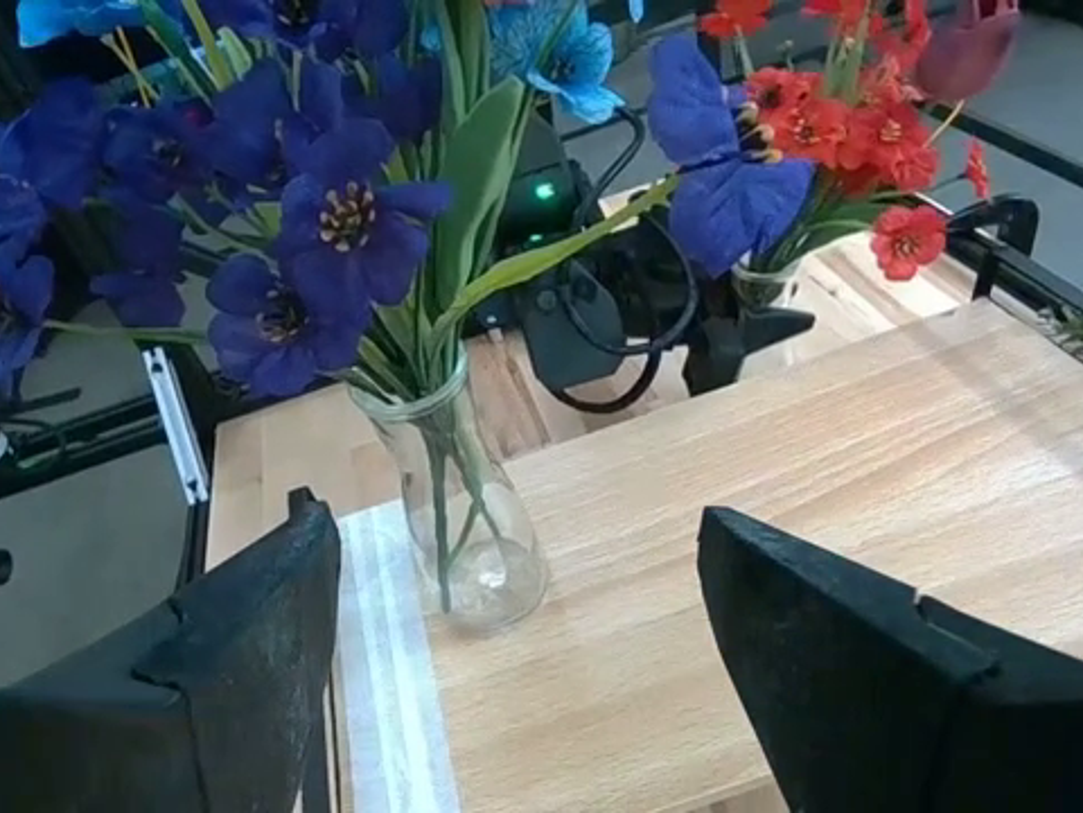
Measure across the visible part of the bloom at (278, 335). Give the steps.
Real size ≈ 3.2 cm
Edge pixels: (212, 303), (342, 367)
Size in pixels = √((342 - 212)² + (367 - 303)²) = 145 px
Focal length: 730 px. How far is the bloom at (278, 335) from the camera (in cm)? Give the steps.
Depth = focal length × real size / size in pixels = 730 × 3.2 / 145 = 16.1 cm
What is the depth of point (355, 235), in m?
0.14
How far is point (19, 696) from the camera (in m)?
0.04
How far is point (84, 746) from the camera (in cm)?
4.5
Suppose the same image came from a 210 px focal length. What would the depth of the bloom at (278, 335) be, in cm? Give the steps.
Depth = focal length × real size / size in pixels = 210 × 3.2 / 145 = 4.6 cm
